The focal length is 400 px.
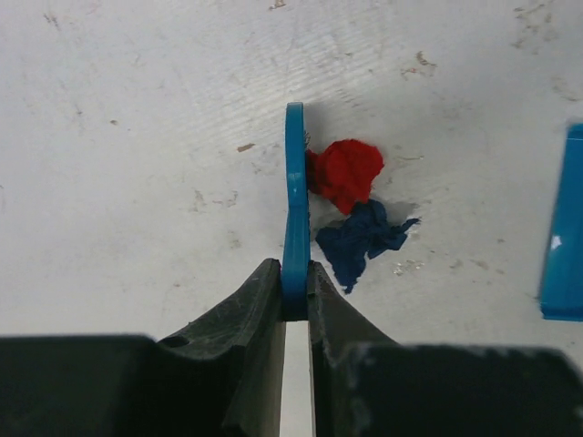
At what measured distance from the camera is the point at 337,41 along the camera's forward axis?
244 millimetres

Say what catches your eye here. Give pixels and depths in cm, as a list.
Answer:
- blue hand brush [294,201]: 17.2 cm
- red paper scrap [346,172]: 25.1 cm
- dark blue scrap [362,238]: 26.2 cm

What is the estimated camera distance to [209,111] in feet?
0.89

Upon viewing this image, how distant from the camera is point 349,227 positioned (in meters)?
0.26

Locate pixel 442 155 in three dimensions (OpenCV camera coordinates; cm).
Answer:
(9.8, -4.1, 25.2)

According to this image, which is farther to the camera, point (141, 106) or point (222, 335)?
point (141, 106)

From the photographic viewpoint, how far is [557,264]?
0.26 m

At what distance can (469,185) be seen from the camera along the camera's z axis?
0.25 metres

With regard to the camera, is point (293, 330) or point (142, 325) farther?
point (142, 325)

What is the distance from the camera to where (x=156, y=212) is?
0.988ft

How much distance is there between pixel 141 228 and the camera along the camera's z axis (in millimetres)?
307

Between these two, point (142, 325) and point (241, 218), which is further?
point (142, 325)

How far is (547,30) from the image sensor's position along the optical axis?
0.22 m

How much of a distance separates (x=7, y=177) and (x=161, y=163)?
0.430ft

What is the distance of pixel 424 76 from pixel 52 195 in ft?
0.94

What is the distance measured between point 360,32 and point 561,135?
5.51 inches

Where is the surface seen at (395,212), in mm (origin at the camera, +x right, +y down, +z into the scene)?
(72, -4, 268)

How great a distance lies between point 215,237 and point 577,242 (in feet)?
0.82
